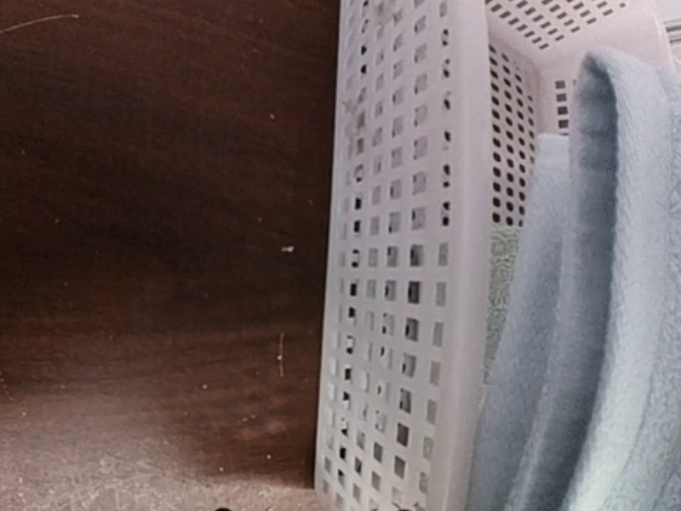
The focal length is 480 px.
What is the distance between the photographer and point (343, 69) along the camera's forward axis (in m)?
0.205

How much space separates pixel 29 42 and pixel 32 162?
0.044 metres

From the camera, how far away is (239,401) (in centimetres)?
18.2

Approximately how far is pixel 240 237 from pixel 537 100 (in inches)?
9.70

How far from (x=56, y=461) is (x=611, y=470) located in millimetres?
164

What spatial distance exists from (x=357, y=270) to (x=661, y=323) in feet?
0.380

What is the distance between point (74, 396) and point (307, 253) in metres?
0.110

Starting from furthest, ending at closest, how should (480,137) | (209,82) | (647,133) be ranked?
(209,82) > (480,137) > (647,133)

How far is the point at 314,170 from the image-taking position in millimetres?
206

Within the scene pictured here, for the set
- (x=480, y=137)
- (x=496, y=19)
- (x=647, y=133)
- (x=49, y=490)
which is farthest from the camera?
(x=496, y=19)

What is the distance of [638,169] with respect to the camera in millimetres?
66

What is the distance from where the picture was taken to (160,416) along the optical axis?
0.529 ft

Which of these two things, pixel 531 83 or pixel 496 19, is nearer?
pixel 496 19

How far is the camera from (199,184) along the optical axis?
6.82 inches

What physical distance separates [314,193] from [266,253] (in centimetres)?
3.5

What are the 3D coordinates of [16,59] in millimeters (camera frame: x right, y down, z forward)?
(-109, -69, 129)

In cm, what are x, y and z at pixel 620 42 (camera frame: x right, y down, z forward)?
(17.9, -13.7, 25.2)

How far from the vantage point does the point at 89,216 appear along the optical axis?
0.483 feet

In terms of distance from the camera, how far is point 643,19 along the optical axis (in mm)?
244

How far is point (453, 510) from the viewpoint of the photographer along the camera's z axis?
0.329 ft

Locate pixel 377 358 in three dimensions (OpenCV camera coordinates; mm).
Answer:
(12, 32, 148)

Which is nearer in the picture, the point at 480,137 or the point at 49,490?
the point at 480,137

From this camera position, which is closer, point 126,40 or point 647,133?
point 647,133
